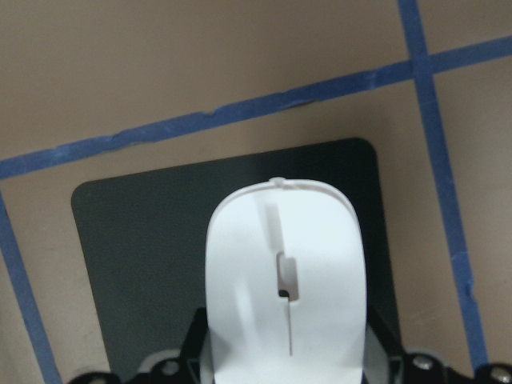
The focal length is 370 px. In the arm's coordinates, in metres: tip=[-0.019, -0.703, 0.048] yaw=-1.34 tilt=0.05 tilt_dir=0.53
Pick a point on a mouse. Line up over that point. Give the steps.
Mouse: at (285, 276)
Where the gripper would land: (285, 328)
Offset right in the image ≈ -0.001 m
Offset up in the image ≈ 0.029 m
Image right, in the arm's axes = (cos(yaw), sin(yaw)) = (cos(-1.34), sin(-1.34)) = (0.229, -0.973)
Image up, in the arm's axes = (-sin(yaw), cos(yaw)) = (0.973, 0.229)
Move = offset right · image right + offset up · image up = -0.001 · (0.229, -0.973) + 0.029 · (0.973, 0.229) = (0.028, 0.008) m
Goal = tip + move = (-0.019, -0.703) + (0.028, 0.008) = (0.009, -0.695) m
Length of the move = √(0.028² + 0.008²) = 0.029 m
Already lined up (within 0.02 m)? 0.029 ≥ 0.02, so no
